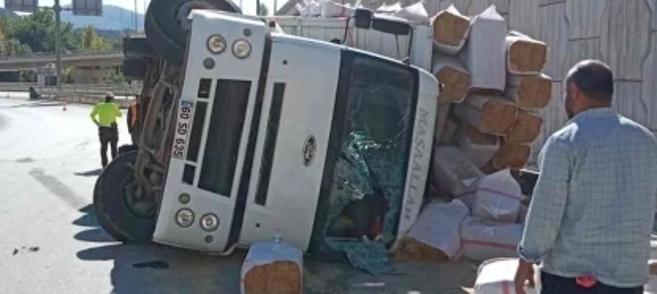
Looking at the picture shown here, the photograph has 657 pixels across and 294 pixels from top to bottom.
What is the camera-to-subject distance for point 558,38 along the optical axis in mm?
12871

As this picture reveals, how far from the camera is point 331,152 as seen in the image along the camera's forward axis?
26.4 feet

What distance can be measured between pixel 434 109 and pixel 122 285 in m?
3.39

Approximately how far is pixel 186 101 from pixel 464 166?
3485 mm

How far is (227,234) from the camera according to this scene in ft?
26.0

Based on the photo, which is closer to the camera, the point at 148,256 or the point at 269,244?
the point at 269,244

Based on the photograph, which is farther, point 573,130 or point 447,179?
point 447,179

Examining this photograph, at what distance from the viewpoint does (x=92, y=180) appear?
16.5 metres

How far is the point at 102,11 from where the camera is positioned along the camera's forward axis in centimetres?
6722

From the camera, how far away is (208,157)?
308 inches

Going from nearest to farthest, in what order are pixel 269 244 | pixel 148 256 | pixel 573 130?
pixel 573 130
pixel 269 244
pixel 148 256

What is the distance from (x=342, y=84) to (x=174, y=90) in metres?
1.80

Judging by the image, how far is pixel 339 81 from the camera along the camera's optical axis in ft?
26.6

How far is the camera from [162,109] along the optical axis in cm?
931

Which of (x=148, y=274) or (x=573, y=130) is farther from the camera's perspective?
(x=148, y=274)

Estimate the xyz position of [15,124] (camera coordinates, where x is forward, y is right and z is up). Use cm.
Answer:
(4400, -1568, 116)

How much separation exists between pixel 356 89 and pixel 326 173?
857 millimetres

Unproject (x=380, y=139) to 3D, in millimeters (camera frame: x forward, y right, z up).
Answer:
(8583, 491, 66)

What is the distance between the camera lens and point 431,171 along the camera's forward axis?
9.32 m

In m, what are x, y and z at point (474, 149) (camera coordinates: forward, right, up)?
(10.07, 1.60, -0.03)

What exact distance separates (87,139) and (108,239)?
2159 centimetres

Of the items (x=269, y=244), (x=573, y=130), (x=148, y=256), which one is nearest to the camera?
(x=573, y=130)

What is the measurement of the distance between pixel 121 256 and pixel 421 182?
3.08 meters
